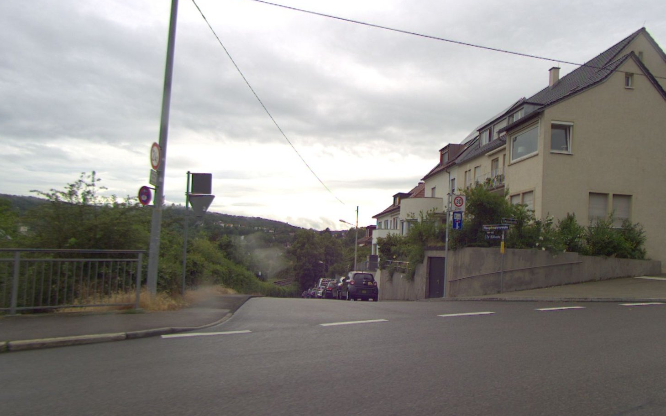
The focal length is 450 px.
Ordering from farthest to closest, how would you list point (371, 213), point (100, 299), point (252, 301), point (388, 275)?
1. point (371, 213)
2. point (388, 275)
3. point (252, 301)
4. point (100, 299)

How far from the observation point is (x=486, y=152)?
29.1m

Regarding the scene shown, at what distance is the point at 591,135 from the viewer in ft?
67.8

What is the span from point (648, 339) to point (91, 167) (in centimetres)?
1206

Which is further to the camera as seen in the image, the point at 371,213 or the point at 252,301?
the point at 371,213

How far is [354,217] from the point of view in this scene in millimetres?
43876

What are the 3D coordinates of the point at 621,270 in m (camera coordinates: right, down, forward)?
(12.27, 2.55, 18.90)

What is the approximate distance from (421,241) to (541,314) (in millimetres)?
14403

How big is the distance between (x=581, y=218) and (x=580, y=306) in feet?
38.0

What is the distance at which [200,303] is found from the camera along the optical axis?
1126 centimetres

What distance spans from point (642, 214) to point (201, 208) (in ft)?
64.2

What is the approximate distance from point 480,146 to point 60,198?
81.5 feet

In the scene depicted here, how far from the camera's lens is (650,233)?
20629 mm

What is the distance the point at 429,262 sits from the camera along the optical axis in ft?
73.0

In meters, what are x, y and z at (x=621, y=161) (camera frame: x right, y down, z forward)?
(13.21, -2.02, 20.68)

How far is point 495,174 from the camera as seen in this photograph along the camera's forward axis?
25045 mm

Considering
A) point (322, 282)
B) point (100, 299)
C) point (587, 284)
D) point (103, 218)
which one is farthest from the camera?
point (322, 282)

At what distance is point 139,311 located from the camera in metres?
8.81

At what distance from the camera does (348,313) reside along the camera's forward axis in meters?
9.31

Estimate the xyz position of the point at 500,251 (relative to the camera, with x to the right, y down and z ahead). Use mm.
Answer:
(6414, 1615, 17161)

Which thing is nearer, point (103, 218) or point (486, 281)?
point (103, 218)

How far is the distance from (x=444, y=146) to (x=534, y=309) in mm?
29822

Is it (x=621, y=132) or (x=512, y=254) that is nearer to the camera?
(x=512, y=254)
